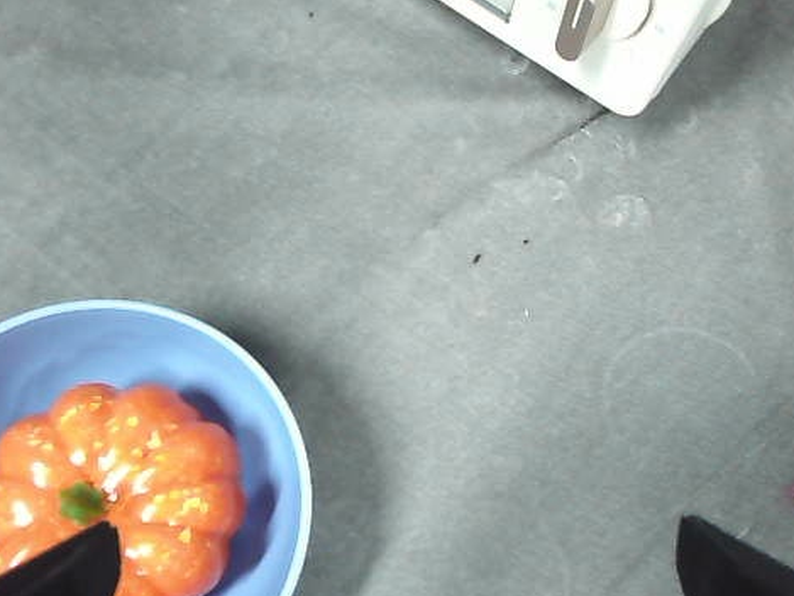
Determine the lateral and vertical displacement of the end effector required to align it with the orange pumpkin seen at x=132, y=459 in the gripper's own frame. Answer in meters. Go 0.083m to the left and 0.042m down.
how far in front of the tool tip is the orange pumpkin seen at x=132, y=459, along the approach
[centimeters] It's 10.5cm.
